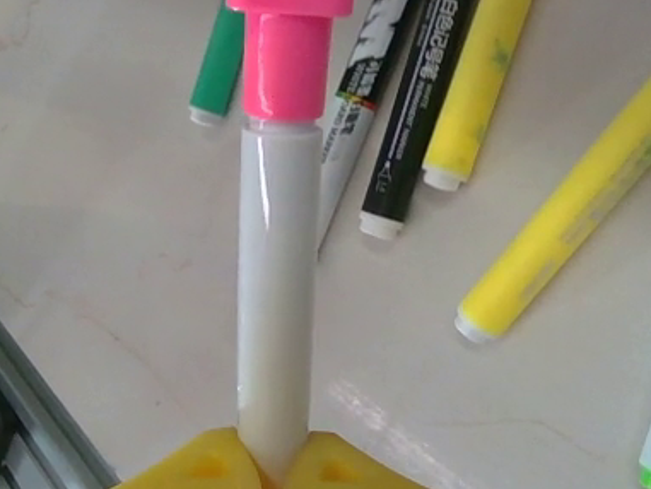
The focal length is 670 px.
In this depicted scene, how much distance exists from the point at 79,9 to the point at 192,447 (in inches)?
13.61

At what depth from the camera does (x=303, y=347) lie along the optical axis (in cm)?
8.4

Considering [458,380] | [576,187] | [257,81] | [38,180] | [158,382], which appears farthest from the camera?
[38,180]

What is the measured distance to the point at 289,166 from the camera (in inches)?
2.98

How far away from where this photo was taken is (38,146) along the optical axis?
37.9cm

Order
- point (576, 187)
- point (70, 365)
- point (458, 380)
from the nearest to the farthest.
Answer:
1. point (576, 187)
2. point (458, 380)
3. point (70, 365)

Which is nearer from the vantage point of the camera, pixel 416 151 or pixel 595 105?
pixel 595 105

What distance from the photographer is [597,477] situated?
0.19 metres

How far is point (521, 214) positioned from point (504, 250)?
12mm

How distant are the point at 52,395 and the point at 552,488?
266 mm

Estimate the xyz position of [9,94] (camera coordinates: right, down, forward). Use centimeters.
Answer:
(-19.9, -9.4, 40.4)

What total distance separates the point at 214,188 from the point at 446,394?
134mm

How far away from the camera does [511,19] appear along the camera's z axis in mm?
210

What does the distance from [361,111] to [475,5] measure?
51 millimetres

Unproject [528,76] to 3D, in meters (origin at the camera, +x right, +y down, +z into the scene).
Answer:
(0.064, -0.053, 0.215)

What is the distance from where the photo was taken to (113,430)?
12.52 inches

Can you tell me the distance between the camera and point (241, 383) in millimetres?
86

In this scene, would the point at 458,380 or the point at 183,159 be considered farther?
the point at 183,159

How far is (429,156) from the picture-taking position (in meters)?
0.22

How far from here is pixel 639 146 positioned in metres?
0.18

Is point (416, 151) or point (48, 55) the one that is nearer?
point (416, 151)

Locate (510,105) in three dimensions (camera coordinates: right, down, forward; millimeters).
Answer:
(58, -44, 218)

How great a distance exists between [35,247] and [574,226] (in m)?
0.29
